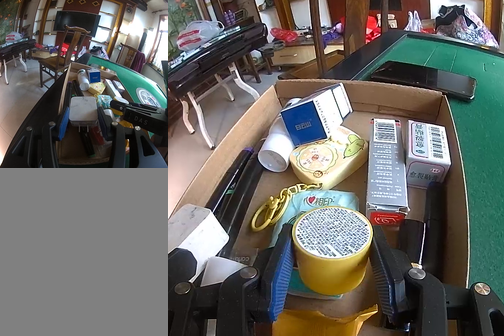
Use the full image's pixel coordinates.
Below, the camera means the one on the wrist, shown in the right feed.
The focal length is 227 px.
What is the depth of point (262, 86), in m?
2.189
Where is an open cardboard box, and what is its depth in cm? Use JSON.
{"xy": [453, 143], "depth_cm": 15.8}
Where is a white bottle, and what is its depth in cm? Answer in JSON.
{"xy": [275, 152], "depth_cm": 18.1}
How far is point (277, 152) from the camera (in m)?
0.180
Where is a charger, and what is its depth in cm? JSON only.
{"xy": [188, 233], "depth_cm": 11.2}
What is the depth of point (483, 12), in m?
1.143
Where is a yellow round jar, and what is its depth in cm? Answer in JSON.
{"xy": [334, 264], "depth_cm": 9.4}
